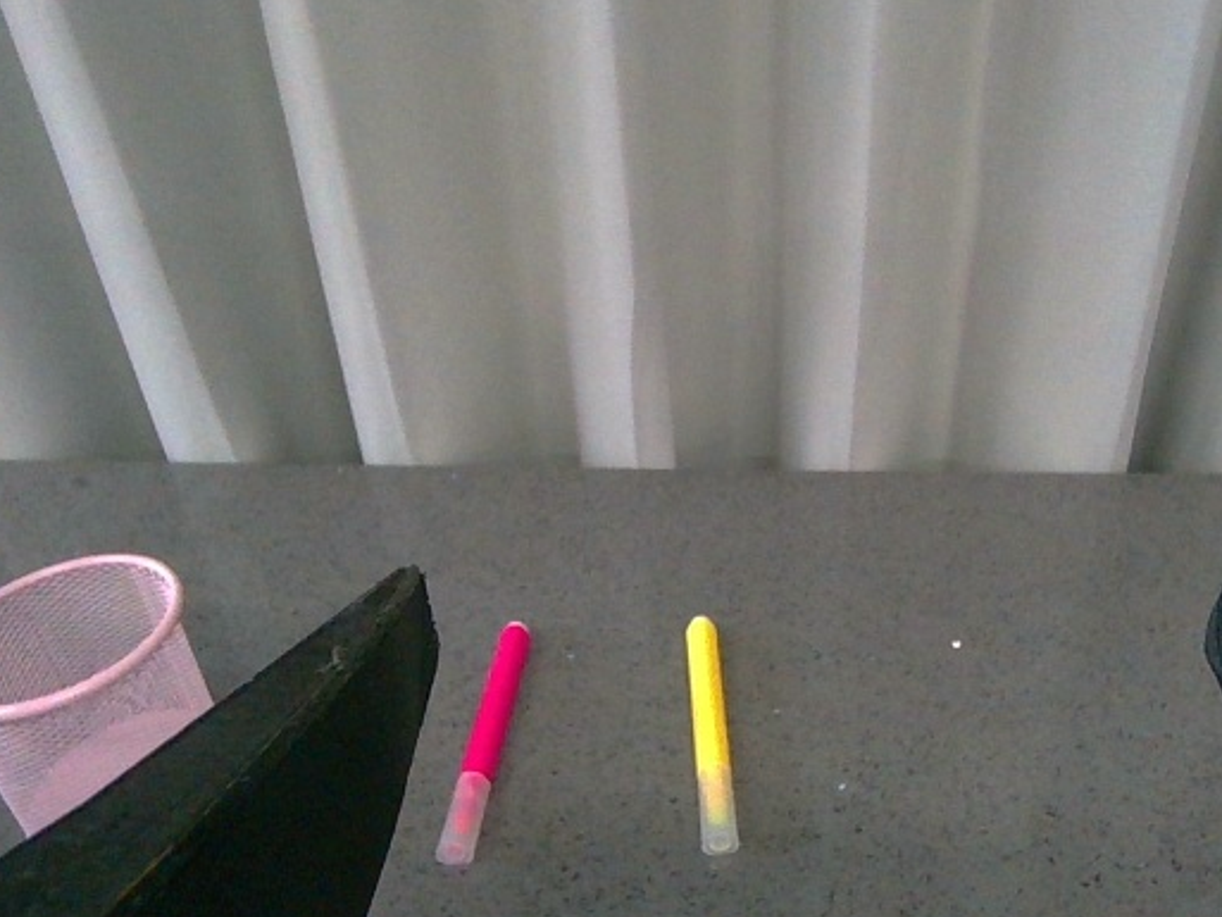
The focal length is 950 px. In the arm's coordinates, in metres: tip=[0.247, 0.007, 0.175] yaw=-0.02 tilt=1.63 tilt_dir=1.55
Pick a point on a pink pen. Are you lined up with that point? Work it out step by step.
Pink pen: at (487, 739)
Going straight down, the gripper lands: below the picture
Gap right in the picture ≈ -0.129 m
Gap up in the picture ≈ 0.234 m
Picture right, in the arm's axes = (cos(yaw), sin(yaw)) = (cos(-0.02), sin(-0.02)) = (1.000, -0.020)
Picture up, in the arm's axes = (-sin(yaw), cos(yaw)) = (0.020, 1.000)
Move = gap right × picture right + gap up × picture up = -0.129 × (1.000, -0.020) + 0.234 × (0.020, 1.000) = (-0.124, 0.237) m
New position = tip + move = (0.247, 0.007) + (-0.124, 0.237) = (0.123, 0.244) m
Distance to move = √((-0.124)² + 0.237²) = 0.267 m
Lined up (within 0.02 m)? 0.267 ≥ 0.02, so no
